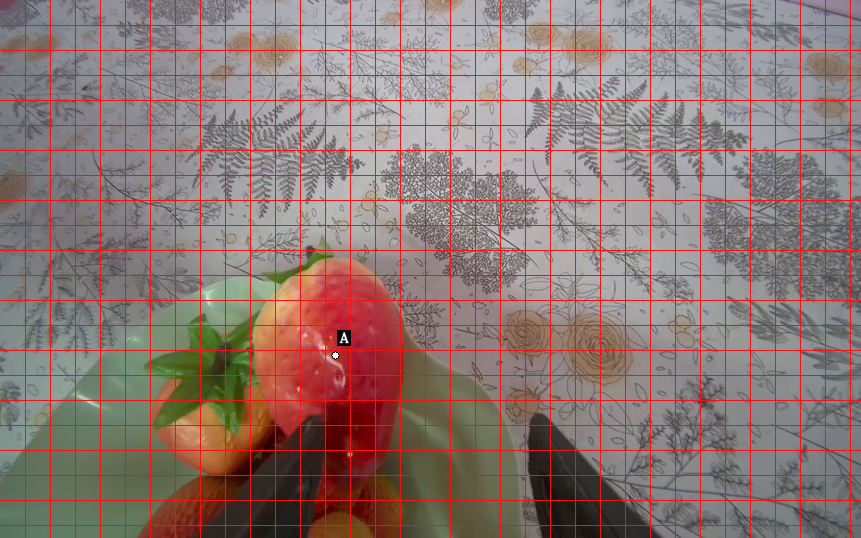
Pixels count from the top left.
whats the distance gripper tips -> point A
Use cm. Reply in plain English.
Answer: It measures 3.6 centimetres.
